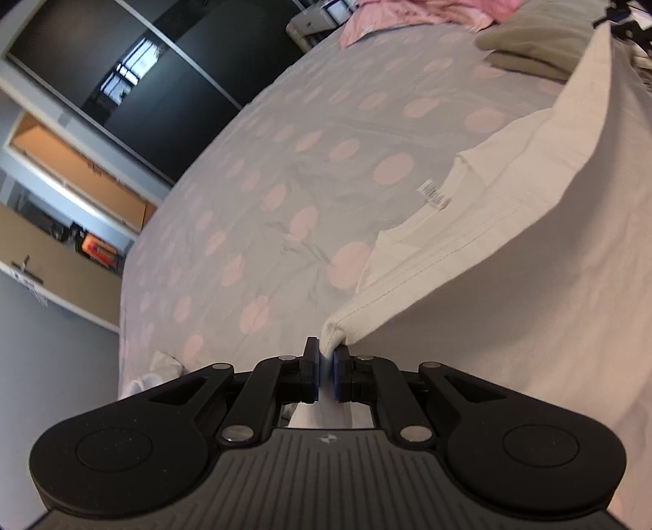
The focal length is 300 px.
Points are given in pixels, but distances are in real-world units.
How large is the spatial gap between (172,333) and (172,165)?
1.73 m

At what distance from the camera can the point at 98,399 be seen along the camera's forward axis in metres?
1.12

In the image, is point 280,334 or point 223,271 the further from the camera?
point 223,271

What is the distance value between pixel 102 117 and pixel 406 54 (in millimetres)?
1982

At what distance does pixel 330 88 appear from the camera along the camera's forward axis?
29.94 inches

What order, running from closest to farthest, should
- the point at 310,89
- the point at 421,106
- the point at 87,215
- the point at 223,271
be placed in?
1. the point at 421,106
2. the point at 223,271
3. the point at 310,89
4. the point at 87,215

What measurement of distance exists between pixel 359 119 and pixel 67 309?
6.116 ft

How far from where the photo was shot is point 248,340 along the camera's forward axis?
457 millimetres

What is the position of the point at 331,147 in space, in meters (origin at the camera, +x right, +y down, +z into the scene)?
(0.009, -0.255, 0.588)

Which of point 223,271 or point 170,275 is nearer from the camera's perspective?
point 223,271

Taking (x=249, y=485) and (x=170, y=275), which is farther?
(x=170, y=275)

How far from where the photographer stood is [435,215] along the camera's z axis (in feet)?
1.19

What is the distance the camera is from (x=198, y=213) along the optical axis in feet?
2.74

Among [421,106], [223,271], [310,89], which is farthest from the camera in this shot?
[310,89]

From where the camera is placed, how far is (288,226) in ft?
1.77

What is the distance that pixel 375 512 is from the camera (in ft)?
0.13

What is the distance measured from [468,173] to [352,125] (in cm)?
31.9

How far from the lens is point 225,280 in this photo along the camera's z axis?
57.6cm

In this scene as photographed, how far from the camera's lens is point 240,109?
6.232ft

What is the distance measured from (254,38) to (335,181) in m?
1.92

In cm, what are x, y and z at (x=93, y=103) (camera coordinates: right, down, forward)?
(-158.2, -114.1, 136.3)

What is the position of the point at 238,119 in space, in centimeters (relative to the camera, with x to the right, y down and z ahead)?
(-36.6, -62.8, 110.7)

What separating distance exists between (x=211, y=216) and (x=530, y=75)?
805 millimetres
